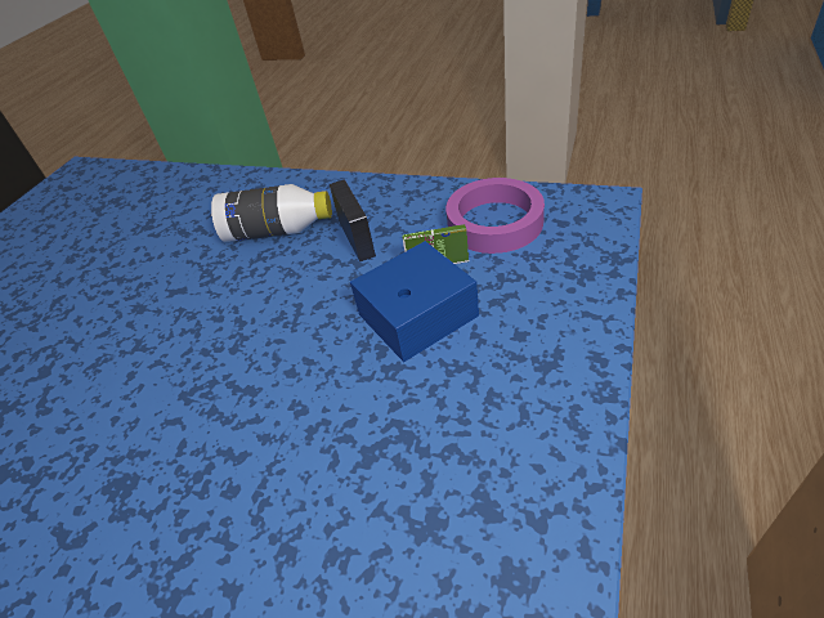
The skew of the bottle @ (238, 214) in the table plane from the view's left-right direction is 2°.
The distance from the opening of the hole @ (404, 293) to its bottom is 0.007 meters.
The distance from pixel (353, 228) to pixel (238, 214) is 0.138 meters.
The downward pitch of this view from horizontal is 44°.
